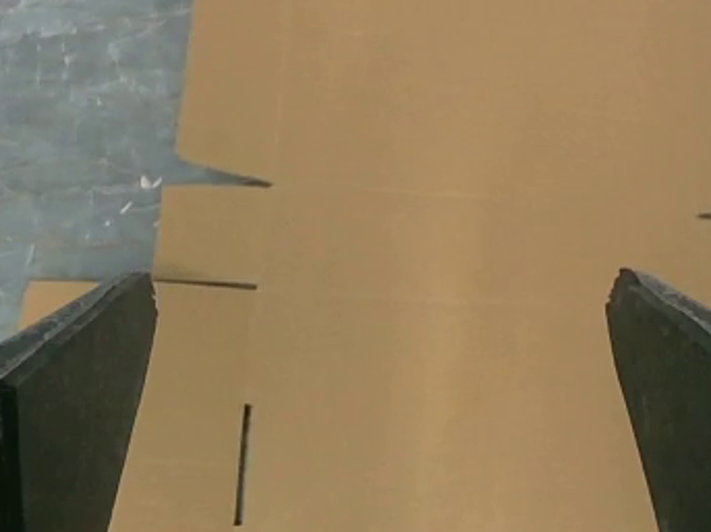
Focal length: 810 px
How far into the scene is point (517, 81), counting from the camera, in cm? Roughly is fine.
49 centimetres.
quick q: point (390, 261) under 89 centimetres from the cam? Yes or no?
Yes.
how far away is point (556, 166) from the camera in this shot
In cm, please. Roughly is fine.
48 centimetres.
From where the camera sits, does point (125, 350) lie nearer than point (247, 154)? Yes or no?
Yes.
How far is point (75, 288) from me, looking through this camera, in cm? Roughly is fine.
44 centimetres.
